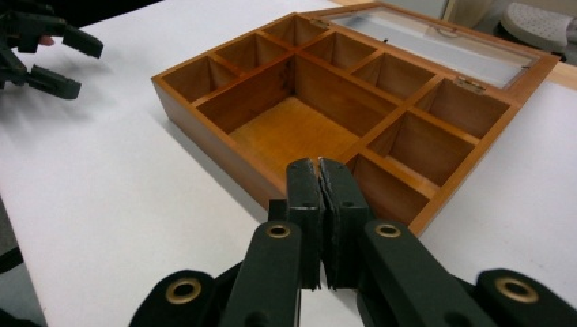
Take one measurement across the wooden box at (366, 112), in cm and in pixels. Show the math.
True size ~ 29.1 cm
Edge pixels: (157, 76), (497, 136)
Size in pixels = sqrt((497 - 157)**2 + (136 - 76)**2) = 345 px
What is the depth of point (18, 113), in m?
0.33
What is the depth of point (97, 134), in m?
0.31
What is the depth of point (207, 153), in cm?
27.6
